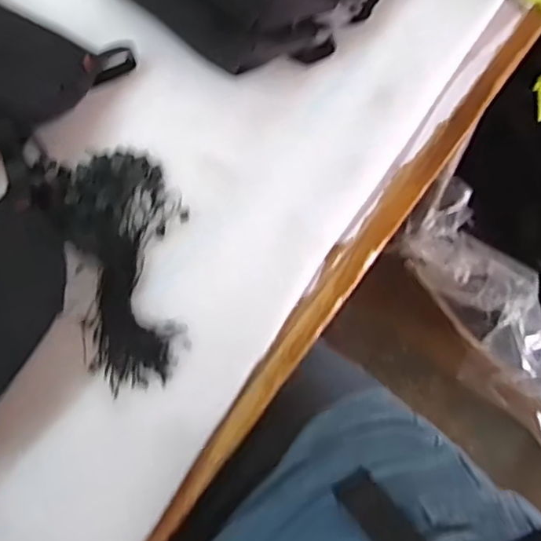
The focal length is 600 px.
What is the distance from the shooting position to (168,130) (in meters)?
0.458

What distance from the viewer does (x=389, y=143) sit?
0.480 m

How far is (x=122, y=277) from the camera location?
44.6cm

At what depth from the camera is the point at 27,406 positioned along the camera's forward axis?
1.415 feet

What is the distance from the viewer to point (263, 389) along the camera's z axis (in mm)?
464

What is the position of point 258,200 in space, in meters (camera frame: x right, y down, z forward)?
(-0.011, -0.058, 0.470)

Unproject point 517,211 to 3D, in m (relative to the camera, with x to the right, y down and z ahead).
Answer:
(0.332, -0.090, 0.869)

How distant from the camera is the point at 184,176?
45.8 cm

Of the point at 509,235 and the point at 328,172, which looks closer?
the point at 328,172

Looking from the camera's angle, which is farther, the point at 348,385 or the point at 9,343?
the point at 348,385

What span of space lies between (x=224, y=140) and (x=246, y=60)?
2.61 inches

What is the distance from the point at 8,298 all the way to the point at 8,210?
6.2 cm

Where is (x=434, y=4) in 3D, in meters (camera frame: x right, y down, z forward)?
(0.134, -0.220, 0.478)

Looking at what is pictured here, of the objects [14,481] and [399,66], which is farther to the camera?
[399,66]

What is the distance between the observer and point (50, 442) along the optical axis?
0.435m

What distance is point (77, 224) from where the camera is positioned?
43.7 centimetres

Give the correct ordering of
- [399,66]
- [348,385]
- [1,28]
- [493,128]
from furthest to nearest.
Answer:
[493,128] > [348,385] > [399,66] > [1,28]

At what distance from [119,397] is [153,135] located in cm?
19.7

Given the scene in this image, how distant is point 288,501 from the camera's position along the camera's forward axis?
1.611 ft

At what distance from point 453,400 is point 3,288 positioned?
3.203 ft

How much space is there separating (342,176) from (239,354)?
0.158 meters

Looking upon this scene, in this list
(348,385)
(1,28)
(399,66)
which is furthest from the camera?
(348,385)

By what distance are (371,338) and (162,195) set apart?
83.5 centimetres
